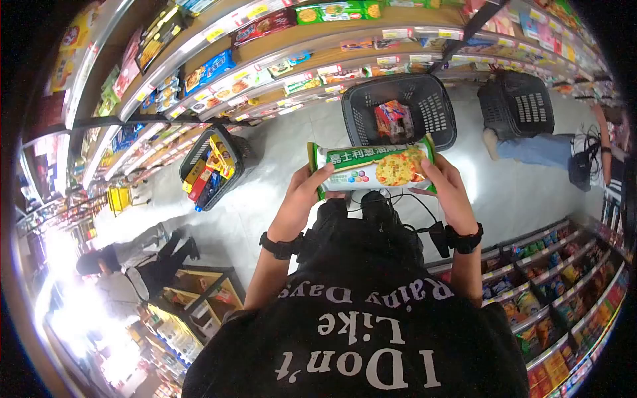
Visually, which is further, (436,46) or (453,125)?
(453,125)

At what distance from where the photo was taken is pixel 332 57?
643 mm

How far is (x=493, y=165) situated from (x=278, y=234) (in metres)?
1.556

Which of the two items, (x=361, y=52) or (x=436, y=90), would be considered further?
(x=436, y=90)

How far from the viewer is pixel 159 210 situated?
1.834 m

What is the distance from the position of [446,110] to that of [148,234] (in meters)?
3.009

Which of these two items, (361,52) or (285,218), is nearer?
(285,218)

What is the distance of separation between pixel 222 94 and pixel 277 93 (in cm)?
32.4

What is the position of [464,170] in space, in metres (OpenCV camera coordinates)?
(1.171, -0.272, 1.431)

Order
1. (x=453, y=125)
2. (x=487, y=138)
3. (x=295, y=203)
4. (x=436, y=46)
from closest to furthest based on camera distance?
(x=295, y=203)
(x=436, y=46)
(x=453, y=125)
(x=487, y=138)

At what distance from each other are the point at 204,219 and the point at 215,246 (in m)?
0.281

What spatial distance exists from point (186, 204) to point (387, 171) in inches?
84.08

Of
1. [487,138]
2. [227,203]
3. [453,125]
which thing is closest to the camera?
[453,125]

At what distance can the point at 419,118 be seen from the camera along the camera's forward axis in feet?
3.672

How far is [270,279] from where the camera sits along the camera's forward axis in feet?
1.151

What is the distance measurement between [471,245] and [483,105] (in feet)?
4.291

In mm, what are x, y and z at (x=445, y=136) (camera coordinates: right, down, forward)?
(600, -333, 862)

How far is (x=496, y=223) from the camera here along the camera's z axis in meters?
1.257

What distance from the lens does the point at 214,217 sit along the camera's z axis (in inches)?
63.04

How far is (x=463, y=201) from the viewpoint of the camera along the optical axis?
276 mm

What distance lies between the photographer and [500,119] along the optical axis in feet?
2.973

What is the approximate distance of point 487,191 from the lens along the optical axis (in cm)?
126.6

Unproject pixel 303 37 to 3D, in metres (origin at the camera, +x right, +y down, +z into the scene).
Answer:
(-0.068, -0.499, 0.463)
